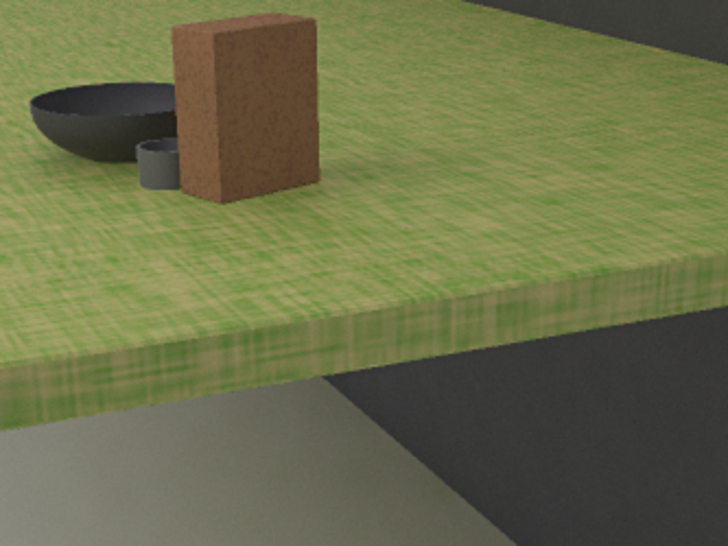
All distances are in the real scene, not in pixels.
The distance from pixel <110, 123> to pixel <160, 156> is 2 in.
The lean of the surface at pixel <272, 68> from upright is 0°.
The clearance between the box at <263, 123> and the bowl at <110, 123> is 2 in.
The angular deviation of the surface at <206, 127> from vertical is 0°.
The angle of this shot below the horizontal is 18°.
